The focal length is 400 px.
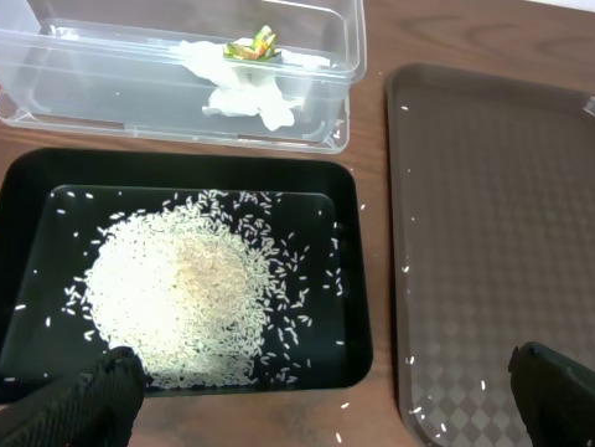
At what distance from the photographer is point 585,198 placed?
0.416 meters

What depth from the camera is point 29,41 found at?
0.300 meters

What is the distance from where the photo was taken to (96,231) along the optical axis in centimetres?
34.1

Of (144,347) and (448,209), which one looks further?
(448,209)

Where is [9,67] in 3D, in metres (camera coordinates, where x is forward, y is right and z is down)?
(0.328, -0.225, -0.122)

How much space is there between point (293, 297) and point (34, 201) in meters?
0.223

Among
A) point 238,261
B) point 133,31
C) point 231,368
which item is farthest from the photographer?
point 133,31

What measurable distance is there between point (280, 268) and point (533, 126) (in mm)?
349

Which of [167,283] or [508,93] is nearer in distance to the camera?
[167,283]

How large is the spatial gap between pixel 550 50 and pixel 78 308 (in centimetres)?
63.5

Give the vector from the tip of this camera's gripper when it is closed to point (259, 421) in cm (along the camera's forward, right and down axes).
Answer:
(19.6, -3.2, 10.9)

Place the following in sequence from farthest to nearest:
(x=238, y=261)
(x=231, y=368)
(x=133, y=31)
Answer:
(x=133, y=31), (x=238, y=261), (x=231, y=368)

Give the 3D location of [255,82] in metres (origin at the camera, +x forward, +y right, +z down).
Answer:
(0.332, -0.033, -0.115)

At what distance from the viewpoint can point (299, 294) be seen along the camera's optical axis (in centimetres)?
33.4

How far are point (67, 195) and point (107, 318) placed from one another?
0.384 ft

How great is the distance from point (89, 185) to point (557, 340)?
43.1cm

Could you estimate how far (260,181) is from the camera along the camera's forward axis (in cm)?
36.6

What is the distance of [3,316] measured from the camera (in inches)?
11.86

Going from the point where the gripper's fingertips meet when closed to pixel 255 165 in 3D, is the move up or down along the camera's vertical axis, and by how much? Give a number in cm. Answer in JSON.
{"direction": "up", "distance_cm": 8.4}

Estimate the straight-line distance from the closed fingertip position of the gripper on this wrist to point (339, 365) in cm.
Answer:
23.2

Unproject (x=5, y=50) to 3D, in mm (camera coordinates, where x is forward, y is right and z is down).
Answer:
(310, -215, -128)

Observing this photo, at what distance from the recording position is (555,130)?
0.457m

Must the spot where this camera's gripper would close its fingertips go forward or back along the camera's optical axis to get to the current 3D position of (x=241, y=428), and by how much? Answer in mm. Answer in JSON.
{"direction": "forward", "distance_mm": 193}

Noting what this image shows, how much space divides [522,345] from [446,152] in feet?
0.673

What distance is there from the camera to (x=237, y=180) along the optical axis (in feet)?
1.192

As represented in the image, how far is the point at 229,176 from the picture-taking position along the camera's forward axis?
360 millimetres
